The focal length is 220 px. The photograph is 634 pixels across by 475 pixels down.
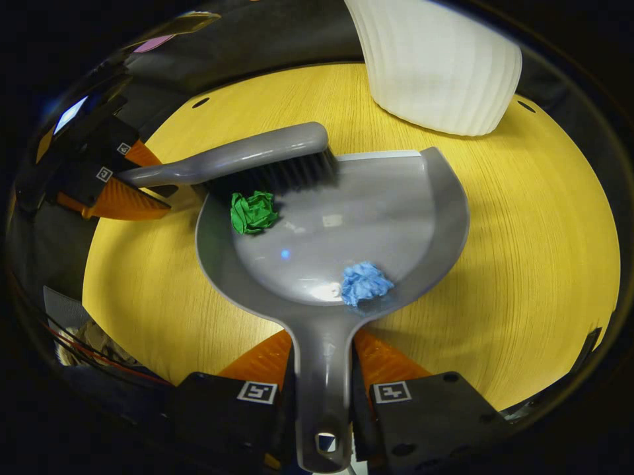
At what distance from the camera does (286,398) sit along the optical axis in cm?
6.3

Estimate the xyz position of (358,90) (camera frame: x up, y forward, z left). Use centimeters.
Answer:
(26.5, 25.3, -6.2)

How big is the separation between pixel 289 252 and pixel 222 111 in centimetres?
35.3

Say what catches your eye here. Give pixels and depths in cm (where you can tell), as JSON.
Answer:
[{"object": "blue ball", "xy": [364, 282]}, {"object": "garbage bin", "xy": [438, 66]}, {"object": "broom", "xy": [244, 155], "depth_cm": 13.5}, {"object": "green ball", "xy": [253, 212], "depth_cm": 16.8}, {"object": "dustpan", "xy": [375, 212], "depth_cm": 16.7}, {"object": "table", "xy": [528, 251]}]

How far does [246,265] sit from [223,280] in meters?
0.032

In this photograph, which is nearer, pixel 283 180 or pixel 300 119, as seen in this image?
pixel 283 180

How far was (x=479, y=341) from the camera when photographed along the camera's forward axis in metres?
0.104

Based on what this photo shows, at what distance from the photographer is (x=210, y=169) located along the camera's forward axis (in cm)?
13.4

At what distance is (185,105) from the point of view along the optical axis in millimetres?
408

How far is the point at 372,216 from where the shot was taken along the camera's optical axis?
0.545ft

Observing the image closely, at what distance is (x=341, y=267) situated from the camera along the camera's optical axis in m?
0.156

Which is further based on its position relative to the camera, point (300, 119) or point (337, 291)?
point (300, 119)

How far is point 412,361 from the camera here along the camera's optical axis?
8.4 centimetres

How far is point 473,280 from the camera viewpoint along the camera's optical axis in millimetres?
125

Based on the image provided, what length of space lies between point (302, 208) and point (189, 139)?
292 mm

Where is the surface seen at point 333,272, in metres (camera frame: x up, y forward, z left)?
(-0.030, 0.155, -0.012)

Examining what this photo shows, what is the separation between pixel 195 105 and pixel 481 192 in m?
0.619
